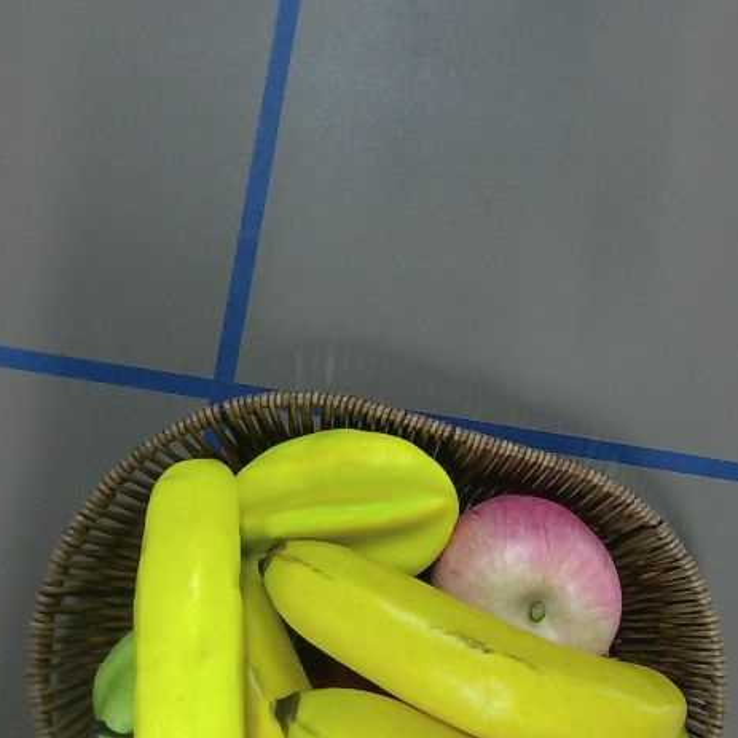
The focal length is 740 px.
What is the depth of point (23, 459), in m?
0.354
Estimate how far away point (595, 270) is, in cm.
38.5
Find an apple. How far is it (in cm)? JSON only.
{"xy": [518, 558], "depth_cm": 30.0}
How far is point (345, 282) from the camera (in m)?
0.371
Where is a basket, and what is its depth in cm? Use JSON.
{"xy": [668, 633], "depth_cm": 35.4}
